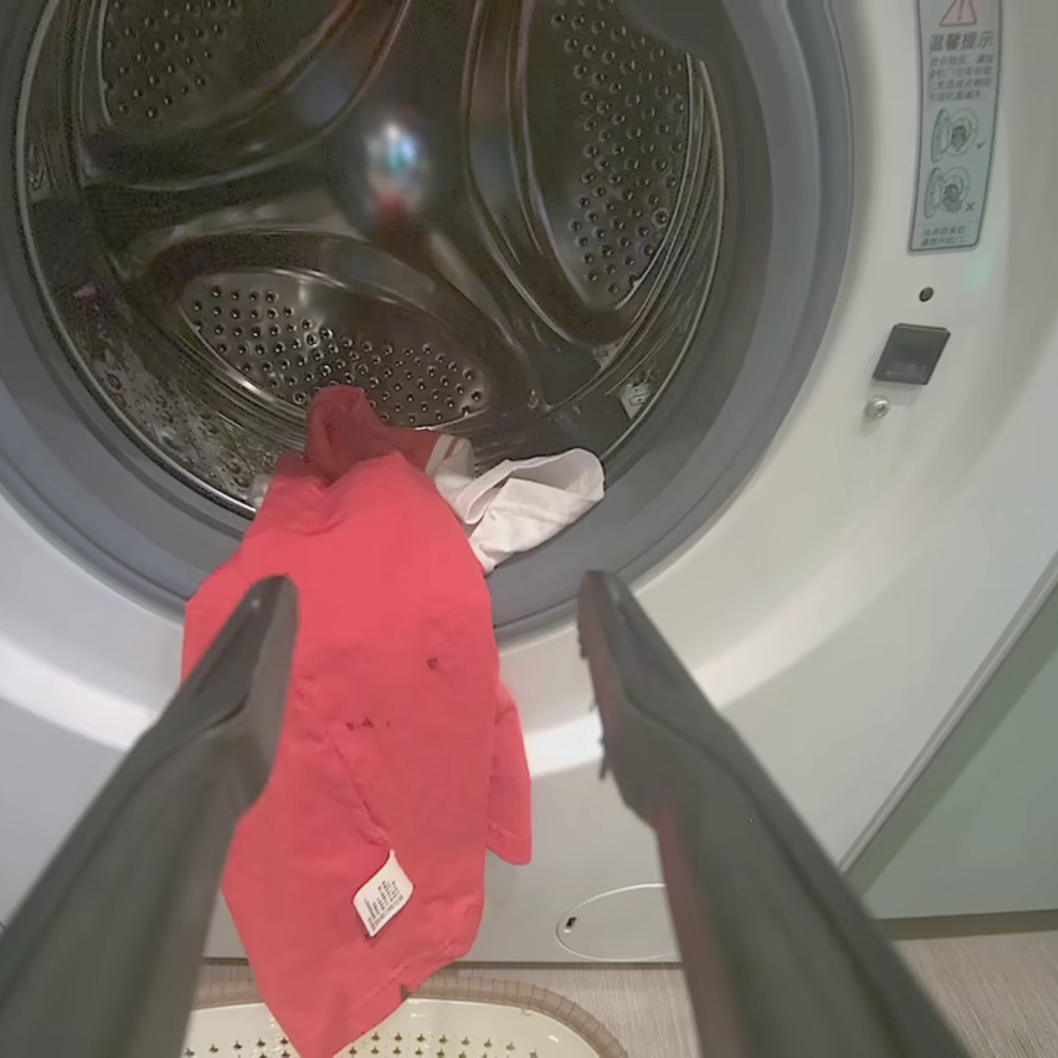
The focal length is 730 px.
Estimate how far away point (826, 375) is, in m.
0.272
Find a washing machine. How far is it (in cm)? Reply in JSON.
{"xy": [817, 252], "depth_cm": 24.4}
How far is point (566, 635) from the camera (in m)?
0.347
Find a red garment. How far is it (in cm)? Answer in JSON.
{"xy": [398, 769], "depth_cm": 34.0}
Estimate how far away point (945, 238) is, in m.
0.242
